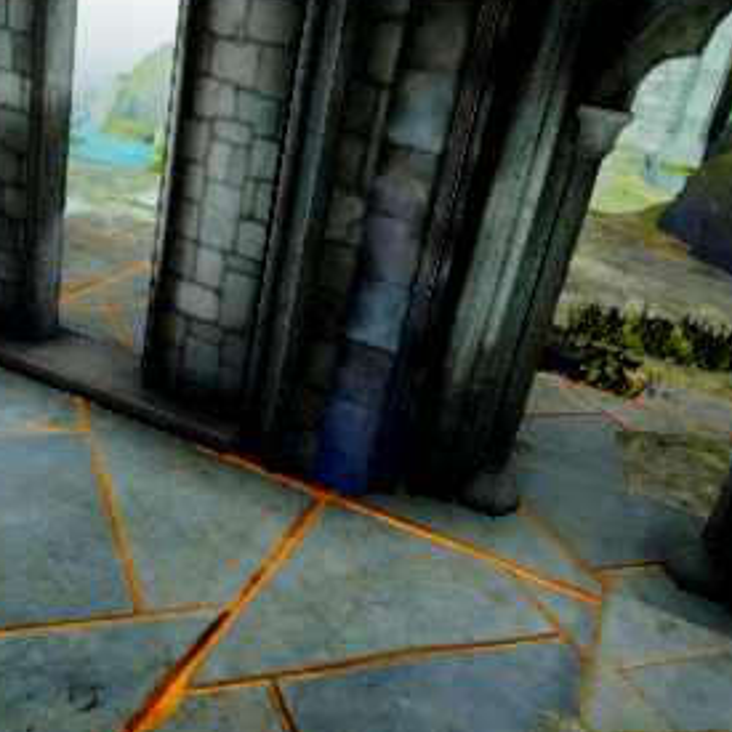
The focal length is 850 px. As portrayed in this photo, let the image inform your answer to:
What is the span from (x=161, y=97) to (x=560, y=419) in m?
48.2

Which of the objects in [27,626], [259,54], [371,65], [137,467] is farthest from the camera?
[137,467]

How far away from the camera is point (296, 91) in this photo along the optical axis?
407 centimetres

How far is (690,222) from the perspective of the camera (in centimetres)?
1445

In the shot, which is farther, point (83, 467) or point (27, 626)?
point (83, 467)

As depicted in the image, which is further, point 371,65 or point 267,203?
point 267,203

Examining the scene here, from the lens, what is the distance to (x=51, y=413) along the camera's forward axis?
15.8 feet

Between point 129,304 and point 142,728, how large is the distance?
4052 millimetres

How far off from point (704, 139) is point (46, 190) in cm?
1928

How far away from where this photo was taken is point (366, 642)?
147 inches

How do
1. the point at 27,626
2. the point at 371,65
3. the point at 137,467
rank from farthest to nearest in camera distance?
the point at 137,467
the point at 371,65
the point at 27,626

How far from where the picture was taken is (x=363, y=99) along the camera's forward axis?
13.0ft

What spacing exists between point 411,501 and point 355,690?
1493 millimetres

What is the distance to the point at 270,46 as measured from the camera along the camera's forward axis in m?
4.13

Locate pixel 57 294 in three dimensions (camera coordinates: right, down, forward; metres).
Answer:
(-1.99, -0.47, 5.23)

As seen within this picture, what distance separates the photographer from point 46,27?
4.51 metres

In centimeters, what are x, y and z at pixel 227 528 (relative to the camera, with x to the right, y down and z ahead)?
(-71, 80, 423)

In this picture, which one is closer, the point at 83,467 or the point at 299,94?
the point at 299,94

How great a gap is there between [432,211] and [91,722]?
2659 mm

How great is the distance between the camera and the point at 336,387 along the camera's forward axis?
4.55 meters

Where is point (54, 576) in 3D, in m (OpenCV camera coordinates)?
(-1.38, 0.92, 3.63)

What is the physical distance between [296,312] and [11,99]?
2163 millimetres

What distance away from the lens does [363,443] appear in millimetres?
4611
